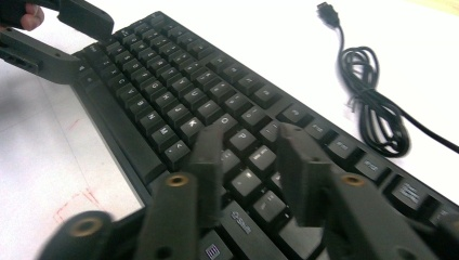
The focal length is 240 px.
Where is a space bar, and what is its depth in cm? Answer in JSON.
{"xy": [142, 157], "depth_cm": 16.0}
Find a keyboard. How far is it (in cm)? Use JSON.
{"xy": [161, 86], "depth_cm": 19.7}
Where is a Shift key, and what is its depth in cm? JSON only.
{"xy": [243, 232], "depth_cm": 12.4}
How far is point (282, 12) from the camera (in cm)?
29.0
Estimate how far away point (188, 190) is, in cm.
6.7
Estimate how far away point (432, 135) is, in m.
0.134
